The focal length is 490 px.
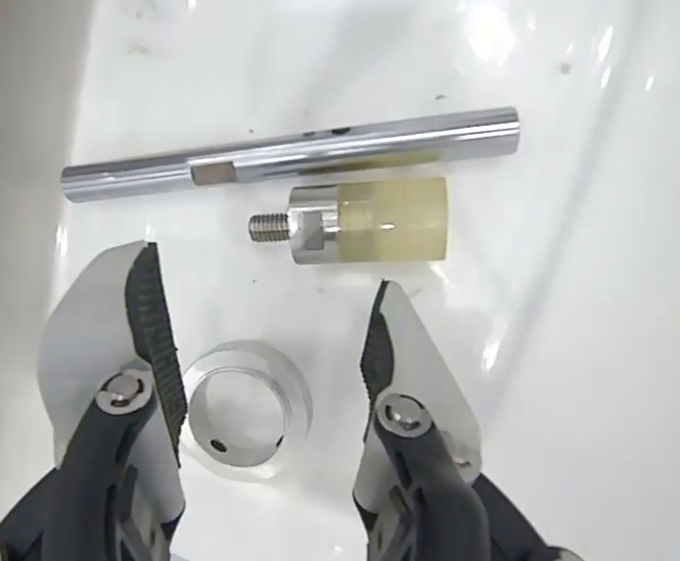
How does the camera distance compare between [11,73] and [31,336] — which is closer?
[11,73]

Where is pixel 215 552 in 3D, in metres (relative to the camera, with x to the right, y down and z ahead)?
(-0.050, 0.110, 0.189)

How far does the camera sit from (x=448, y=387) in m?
0.102

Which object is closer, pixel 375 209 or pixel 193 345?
pixel 375 209

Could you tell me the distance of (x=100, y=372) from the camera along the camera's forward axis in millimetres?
89

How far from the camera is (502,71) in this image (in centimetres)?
16.0

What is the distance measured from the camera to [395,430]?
0.089m

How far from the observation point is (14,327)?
0.175 meters

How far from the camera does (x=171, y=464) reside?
0.299ft

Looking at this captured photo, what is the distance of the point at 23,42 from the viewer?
0.145 m

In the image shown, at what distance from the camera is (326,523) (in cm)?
18.5

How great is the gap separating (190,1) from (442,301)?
13.4 cm

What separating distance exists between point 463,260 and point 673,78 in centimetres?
7.9

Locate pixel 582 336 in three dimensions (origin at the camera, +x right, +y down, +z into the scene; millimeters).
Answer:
(77, 18, 169)

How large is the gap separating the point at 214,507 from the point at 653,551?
157mm

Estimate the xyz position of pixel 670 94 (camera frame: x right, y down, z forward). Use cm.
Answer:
(9.7, -5.5, 15.7)

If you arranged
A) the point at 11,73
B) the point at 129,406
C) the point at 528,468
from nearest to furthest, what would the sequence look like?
1. the point at 129,406
2. the point at 11,73
3. the point at 528,468

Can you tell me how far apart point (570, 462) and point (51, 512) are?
164 millimetres

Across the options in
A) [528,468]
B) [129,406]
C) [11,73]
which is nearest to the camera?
[129,406]

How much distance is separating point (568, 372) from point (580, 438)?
24 millimetres

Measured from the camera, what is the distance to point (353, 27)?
6.35 inches

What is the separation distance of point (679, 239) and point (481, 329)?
64mm

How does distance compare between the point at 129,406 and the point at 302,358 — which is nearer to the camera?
the point at 129,406
